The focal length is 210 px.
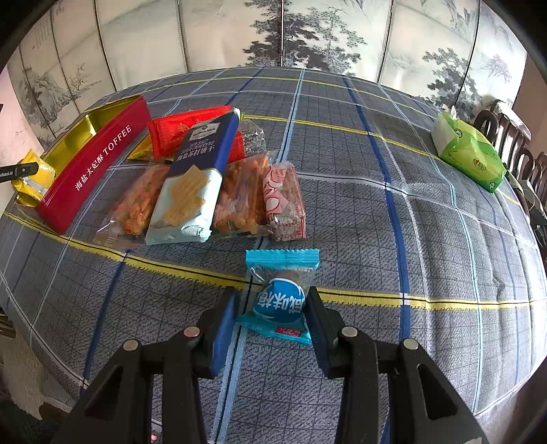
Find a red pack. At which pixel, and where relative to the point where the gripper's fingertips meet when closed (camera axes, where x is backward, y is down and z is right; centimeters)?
(181, 129), offset (-6.1, -15.0, -9.5)

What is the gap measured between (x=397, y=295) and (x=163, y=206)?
0.576 ft

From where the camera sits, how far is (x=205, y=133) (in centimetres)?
14.8

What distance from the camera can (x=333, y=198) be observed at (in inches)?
6.63

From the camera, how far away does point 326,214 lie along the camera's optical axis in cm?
16.0

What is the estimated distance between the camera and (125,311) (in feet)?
0.375

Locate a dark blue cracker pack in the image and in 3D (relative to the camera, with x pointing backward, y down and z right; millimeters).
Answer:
(195,177), at (-133, -40, -50)

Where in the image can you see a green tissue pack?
(468,153)

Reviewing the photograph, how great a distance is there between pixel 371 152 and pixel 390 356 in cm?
21.6

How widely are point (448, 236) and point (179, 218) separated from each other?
0.748ft

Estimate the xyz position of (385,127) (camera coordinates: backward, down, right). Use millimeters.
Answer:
(-251, -164, 175)

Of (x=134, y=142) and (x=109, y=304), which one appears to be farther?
(x=134, y=142)

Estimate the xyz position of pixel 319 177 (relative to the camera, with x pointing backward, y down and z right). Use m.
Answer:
(-0.183, -0.053, 0.045)

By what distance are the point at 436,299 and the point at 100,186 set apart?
0.356m

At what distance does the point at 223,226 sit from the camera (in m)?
0.130

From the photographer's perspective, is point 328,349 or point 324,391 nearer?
point 328,349

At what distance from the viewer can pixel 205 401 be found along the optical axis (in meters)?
0.090

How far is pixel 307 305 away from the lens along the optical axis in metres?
0.099

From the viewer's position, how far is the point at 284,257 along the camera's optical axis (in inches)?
4.76

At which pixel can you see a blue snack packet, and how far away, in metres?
(279,301), 0.101 metres

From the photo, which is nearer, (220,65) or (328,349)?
(328,349)

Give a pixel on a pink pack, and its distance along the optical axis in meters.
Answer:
[284,201], 0.127 meters
